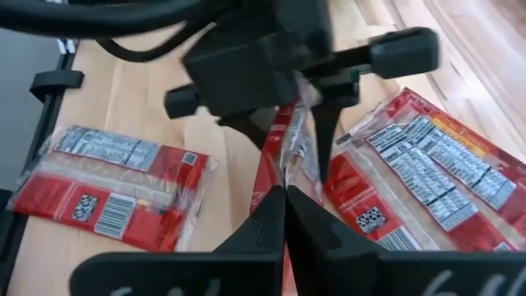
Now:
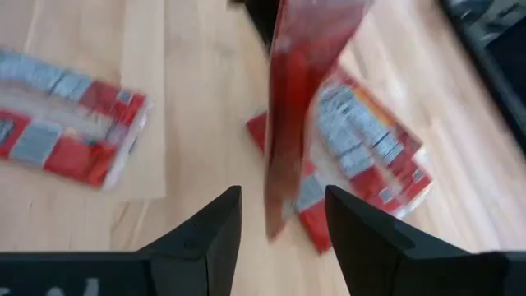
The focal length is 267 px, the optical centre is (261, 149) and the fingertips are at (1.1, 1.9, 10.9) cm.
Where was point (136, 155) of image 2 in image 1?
[203, 218]
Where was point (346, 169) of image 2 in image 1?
[441, 219]
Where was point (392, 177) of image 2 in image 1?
[506, 225]
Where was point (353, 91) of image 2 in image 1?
[433, 121]
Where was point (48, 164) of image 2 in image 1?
[125, 236]
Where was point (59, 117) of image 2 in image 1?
[133, 189]
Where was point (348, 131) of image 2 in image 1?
[434, 172]
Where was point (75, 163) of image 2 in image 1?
[148, 233]
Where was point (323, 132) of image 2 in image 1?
[401, 176]
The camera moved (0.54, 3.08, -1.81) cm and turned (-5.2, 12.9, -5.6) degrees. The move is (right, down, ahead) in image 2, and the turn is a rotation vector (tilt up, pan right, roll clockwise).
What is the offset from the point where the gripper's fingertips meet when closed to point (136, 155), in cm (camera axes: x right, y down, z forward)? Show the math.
Same point in image 1: (203, 218)
Lens distortion: small
Without the rotation = (203, 218) rotated by (5.2, -12.9, 5.6) degrees = (132, 188)
Shift in y = 188 - 155 = 33 px
Pixels from centre = 188 - 149 = 39 px
Depth = (focal length * move down - pixels from centre * move ahead) / shift = (267 * 3.08 - 39 * (-1.81)) / 33 = (822.36 - (-70.59)) / 33 = 892.95 / 33 = 27.1 cm
Right of the camera = (x - centre x) * depth / focal length = (136 - 261) * 27.1 / 267 = -12.7 cm
Down from the camera = (y - centre y) * depth / focal length = (155 - 149) * 27.1 / 267 = 0.6 cm
Offset = (right, down, depth) - fingertips = (-12.7, 0.6, 27.1) - (1.1, 1.9, 10.9) = (-13.8, -1.3, 16.2) cm
Between the fingers? no
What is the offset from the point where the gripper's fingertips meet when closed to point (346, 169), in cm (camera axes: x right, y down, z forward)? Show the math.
Same point in image 1: (441, 219)
Lens distortion: small
Without the rotation = (441, 219) rotated by (5.2, -12.9, 5.6) degrees = (356, 200)
Shift in y = 200 - 169 = 31 px
Pixels from centre = 200 - 149 = 51 px
Depth = (focal length * move down - pixels from centre * move ahead) / shift = (267 * 3.08 - 51 * (-1.81)) / 31 = (822.36 - (-92.31)) / 31 = 914.67 / 31 = 29.5 cm
Right of the camera = (x - centre x) * depth / focal length = (346 - 261) * 29.5 / 267 = 9.4 cm
Down from the camera = (y - centre y) * depth / focal length = (169 - 149) * 29.5 / 267 = 2.2 cm
Offset = (right, down, depth) - fingertips = (9.4, 2.2, 29.5) - (1.1, 1.9, 10.9) = (8.3, 0.3, 18.6) cm
Between the fingers? no
